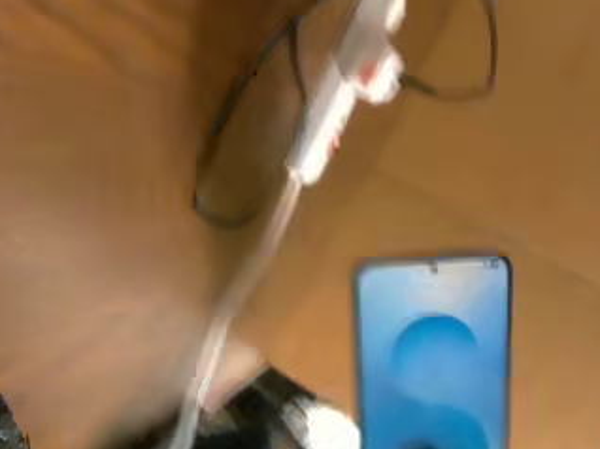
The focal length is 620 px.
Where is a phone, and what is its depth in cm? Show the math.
Location: (433, 300)
Endpoints: (358, 403), (507, 398)
Span in pixels = √((507 - 358)² + (403 - 398)²) = 149 px
Real span ≈ 7.4 cm
Depth = focal length × real span / span in pixels = 620 × 7.4 / 149 = 30.8 cm
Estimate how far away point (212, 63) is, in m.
0.389
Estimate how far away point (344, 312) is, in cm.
106.4
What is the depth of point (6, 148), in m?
0.269
